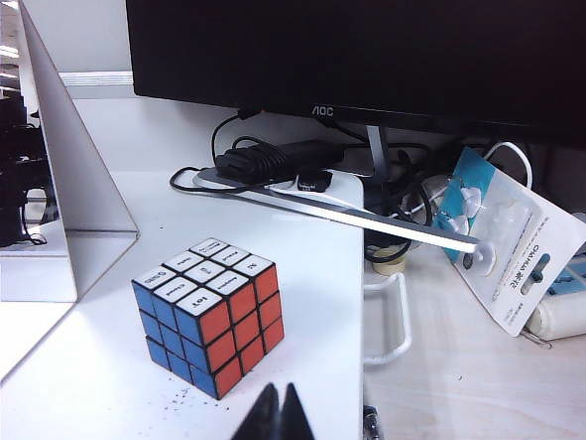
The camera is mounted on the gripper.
(1) Which side should I shove the packet @ (x=506, y=238) from, left or right, so it slides out of the frame across the more distant side edge?
Solution: right
(2) To approach the cube @ (x=209, y=315) from its side facing away from the gripper, should you come in from the left or right, in the camera's view?
Solution: left
(3) If a hand at the photo's centre retreats from the packet @ (x=506, y=238), does it go right or left?
Solution: left
